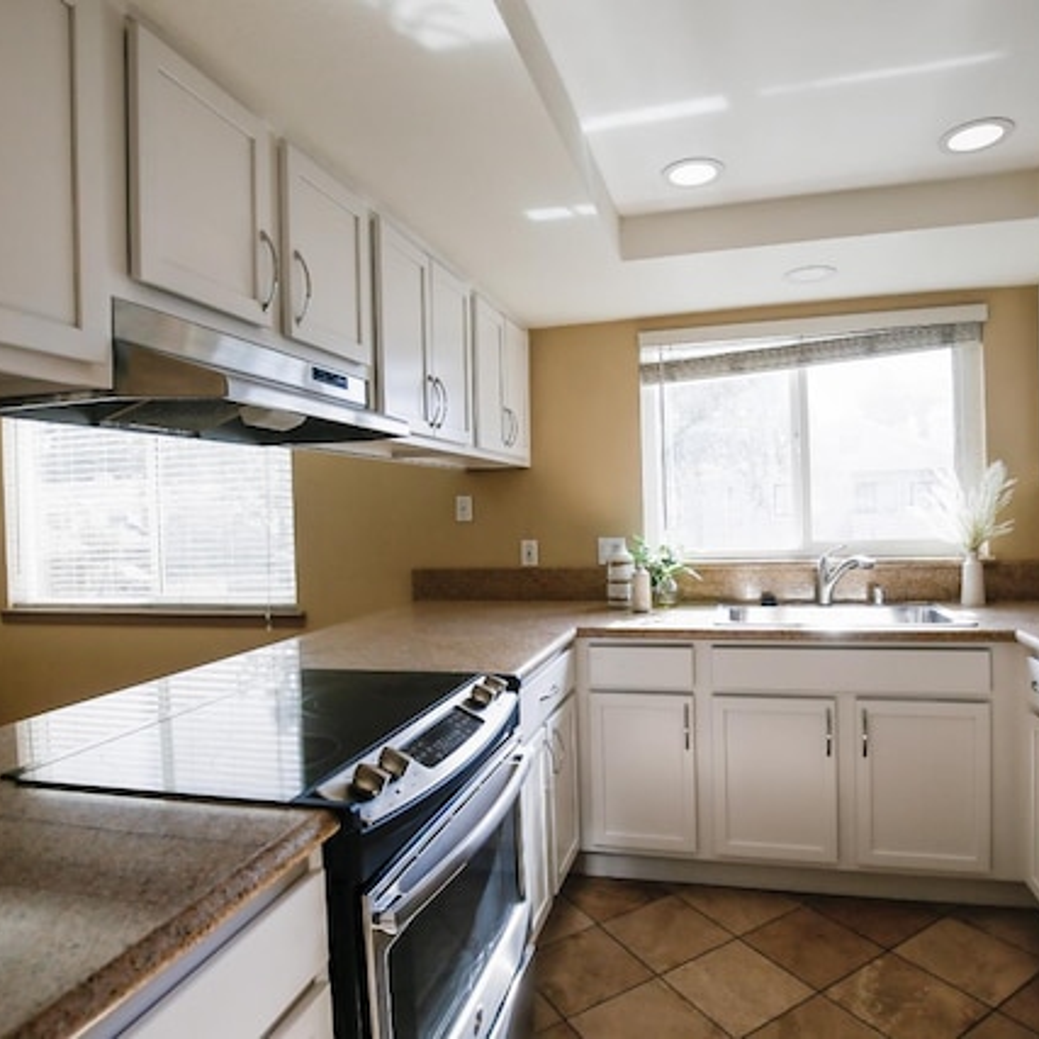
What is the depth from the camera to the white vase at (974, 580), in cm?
258.4
